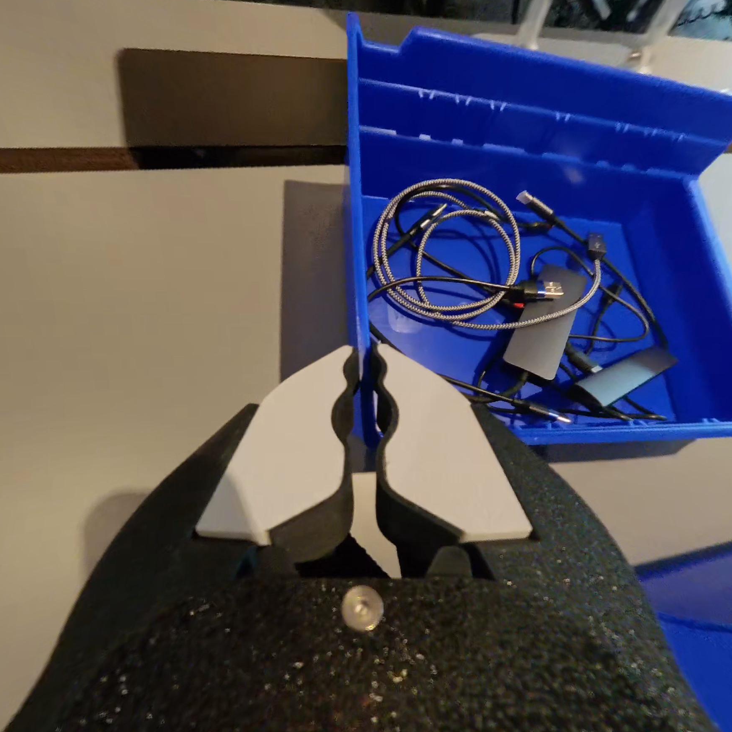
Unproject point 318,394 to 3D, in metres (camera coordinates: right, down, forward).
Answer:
(-0.014, 0.009, 0.100)

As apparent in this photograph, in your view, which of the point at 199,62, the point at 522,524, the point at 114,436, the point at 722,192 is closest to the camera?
the point at 522,524

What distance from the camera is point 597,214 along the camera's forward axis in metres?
0.298

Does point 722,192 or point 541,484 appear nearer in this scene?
point 541,484

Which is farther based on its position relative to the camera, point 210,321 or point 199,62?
point 199,62

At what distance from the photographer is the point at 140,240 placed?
0.758 ft

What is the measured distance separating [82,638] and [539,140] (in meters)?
0.320

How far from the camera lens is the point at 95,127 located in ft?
0.820

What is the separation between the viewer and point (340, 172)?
27.9 cm

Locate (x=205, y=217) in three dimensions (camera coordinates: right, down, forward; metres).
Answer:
(-0.114, -0.104, 0.245)

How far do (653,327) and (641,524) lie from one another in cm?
15.2

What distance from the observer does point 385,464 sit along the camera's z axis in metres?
0.076

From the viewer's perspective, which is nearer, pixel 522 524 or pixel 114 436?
pixel 522 524

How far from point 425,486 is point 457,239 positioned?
24.0 cm

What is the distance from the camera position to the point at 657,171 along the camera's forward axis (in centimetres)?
26.6

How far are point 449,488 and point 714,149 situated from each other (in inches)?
13.65

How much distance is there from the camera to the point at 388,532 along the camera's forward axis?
73 millimetres

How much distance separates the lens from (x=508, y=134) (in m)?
0.238

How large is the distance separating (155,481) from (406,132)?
10.57 inches

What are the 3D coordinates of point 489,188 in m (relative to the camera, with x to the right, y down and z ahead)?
(0.096, -0.136, 0.269)

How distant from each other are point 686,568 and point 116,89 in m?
0.527

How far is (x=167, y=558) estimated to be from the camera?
0.190 ft

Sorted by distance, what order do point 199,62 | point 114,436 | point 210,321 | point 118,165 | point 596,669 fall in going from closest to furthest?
point 596,669, point 114,436, point 210,321, point 118,165, point 199,62
